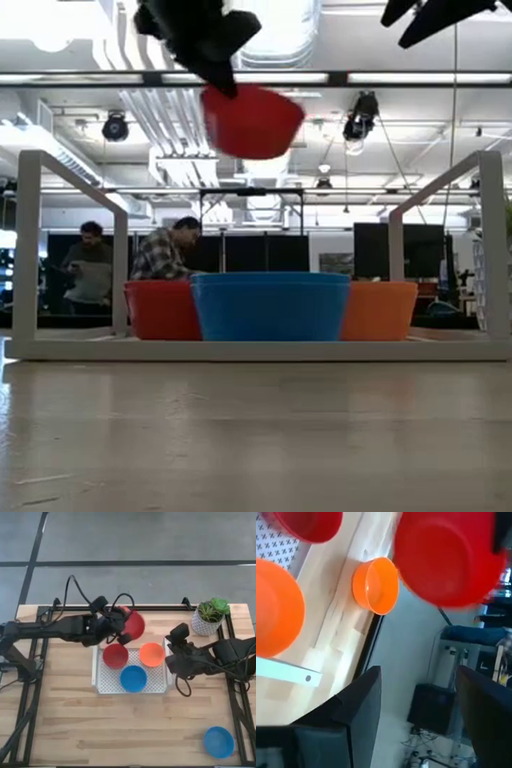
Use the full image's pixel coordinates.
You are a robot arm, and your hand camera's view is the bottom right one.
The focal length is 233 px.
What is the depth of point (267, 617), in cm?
32.1
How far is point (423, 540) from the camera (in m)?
0.213
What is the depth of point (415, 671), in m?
2.759
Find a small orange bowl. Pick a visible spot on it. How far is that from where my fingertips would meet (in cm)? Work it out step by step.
Where the fingertips would meet: at (424, 678), depth ≈ 10.9 cm
Small orange bowl: at (376, 584), depth ≈ 53.1 cm
Ahead = object depth - fingertip depth = 53.1 - 10.9 = 42.2 cm
Right of the fingertips ≈ -6.9 cm
Down from the fingertips ≈ -14.3 cm
Distance = √(ahead² + right² + down²) = √(42.2² + (-6.9)² + (-14.3)²) = 45.1 cm
